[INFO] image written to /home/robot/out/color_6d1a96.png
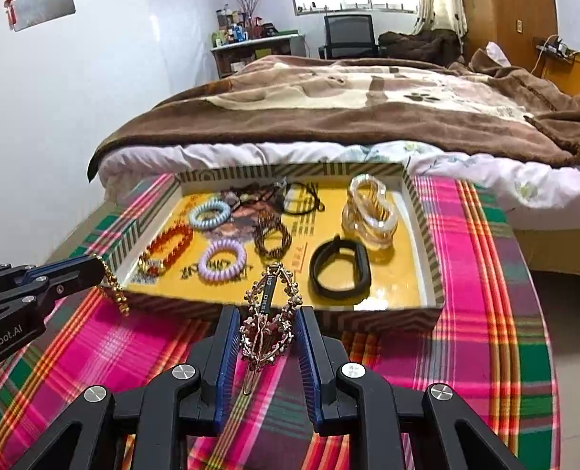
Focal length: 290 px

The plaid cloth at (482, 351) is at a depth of 19 cm.
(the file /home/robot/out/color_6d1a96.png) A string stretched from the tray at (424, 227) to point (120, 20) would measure 196 cm.
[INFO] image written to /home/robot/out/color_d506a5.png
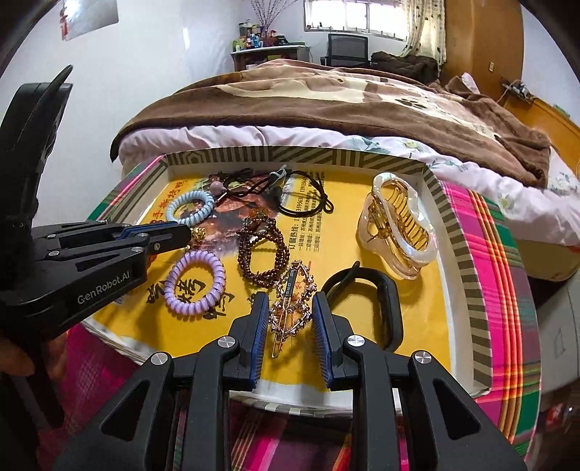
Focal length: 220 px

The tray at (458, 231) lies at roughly 14 cm from the camera.
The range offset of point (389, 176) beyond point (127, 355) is 8 cm.
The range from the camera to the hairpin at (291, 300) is 13 cm.
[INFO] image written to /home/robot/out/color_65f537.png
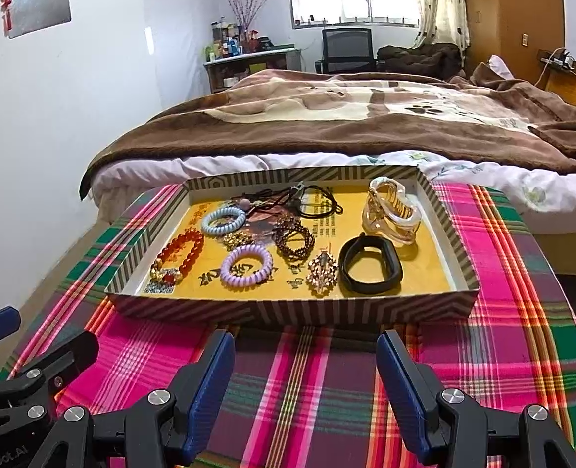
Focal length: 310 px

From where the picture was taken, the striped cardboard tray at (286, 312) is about 22 cm away.
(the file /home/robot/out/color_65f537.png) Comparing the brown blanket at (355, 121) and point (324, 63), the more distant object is point (324, 63).
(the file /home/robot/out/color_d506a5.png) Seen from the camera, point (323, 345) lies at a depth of 8 cm.
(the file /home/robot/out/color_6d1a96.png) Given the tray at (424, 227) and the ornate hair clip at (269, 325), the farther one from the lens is the tray.
